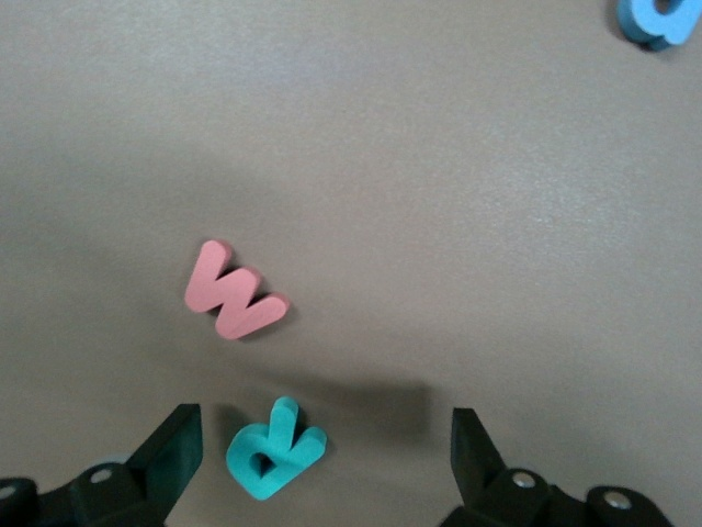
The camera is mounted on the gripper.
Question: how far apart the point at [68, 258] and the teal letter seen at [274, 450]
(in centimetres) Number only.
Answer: 10.1

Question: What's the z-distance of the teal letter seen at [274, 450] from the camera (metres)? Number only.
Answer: 0.154

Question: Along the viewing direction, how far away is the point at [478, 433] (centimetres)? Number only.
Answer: 13.0

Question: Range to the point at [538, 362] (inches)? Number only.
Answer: 6.3

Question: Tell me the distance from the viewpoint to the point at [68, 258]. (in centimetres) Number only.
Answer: 14.9

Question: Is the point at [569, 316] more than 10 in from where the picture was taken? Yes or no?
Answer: no

